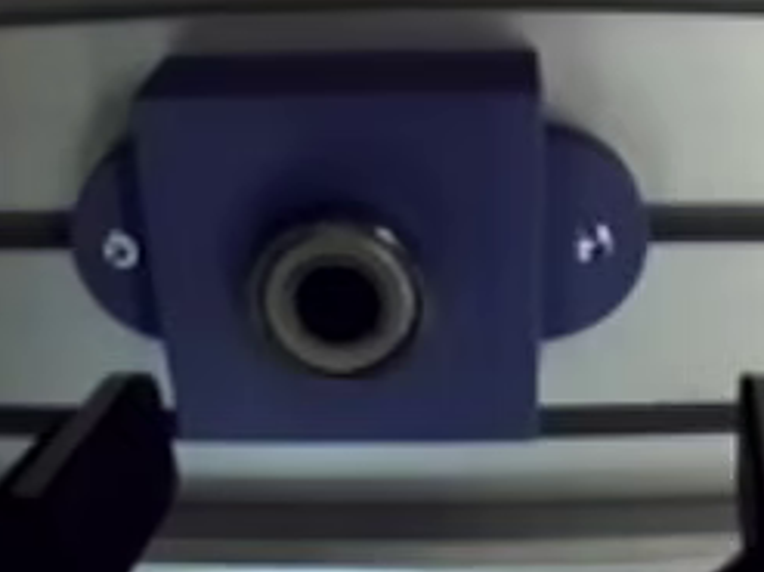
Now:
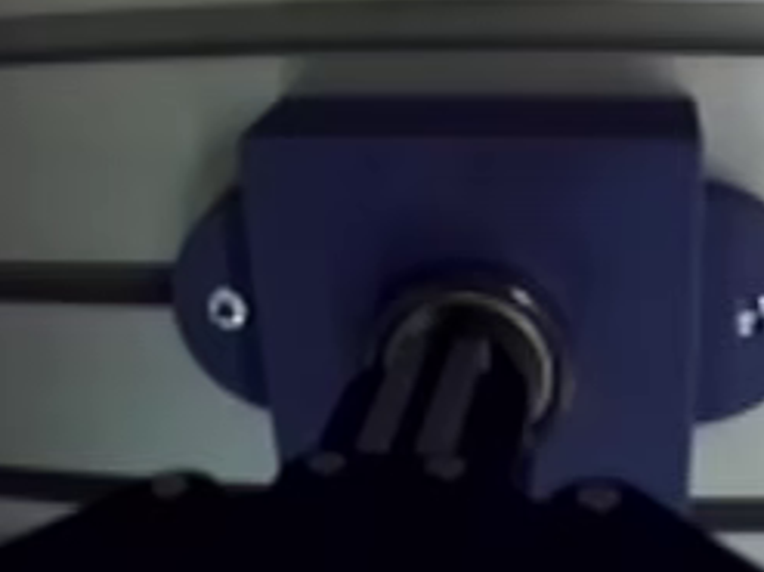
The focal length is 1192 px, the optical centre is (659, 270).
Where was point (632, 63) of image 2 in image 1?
[483, 20]
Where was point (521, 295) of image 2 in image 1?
[384, 232]
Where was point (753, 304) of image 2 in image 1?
[591, 233]
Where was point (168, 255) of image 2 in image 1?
[66, 202]
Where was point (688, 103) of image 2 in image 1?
[531, 55]
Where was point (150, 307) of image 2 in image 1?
[50, 251]
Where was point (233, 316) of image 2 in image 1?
[127, 256]
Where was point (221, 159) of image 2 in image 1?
[113, 113]
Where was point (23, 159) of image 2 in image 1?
out of view
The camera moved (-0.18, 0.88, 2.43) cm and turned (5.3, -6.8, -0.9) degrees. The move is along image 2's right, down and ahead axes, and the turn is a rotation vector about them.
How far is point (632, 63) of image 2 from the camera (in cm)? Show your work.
Match in image 1: (483, 20)
Lens distortion: small
With the camera's turn undone = (483, 20) rotated by (-5.3, 6.8, 0.9) degrees = (630, 134)
Parallax in y = 134 − 63 = 71 px
Pixels from centre = 134 − 270 = -136 px
Depth = (focal length × move down − pixels from centre × move ahead) / parallax = (1192 × 0.88 − (-136) × 2.43) / 71 = (1048.96 − (-330.48)) / 71 = 1379.44 / 71 = 19.4 cm
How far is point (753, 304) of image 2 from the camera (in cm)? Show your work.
Match in image 1: (591, 233)
Lens distortion: small
With the camera's turn undone = (591, 233) rotated by (-5.3, 6.8, 0.9) degrees = (732, 344)
Parallax in y = 344 − 304 = 40 px
Pixels from centre = 344 − 270 = 74 px
Depth = (focal length × move down − pixels from centre × move ahead) / parallax = (1192 × 0.88 − 74 × 2.43) / 40 = (1048.96 − 179.82) / 40 = 869.14 / 40 = 21.7 cm
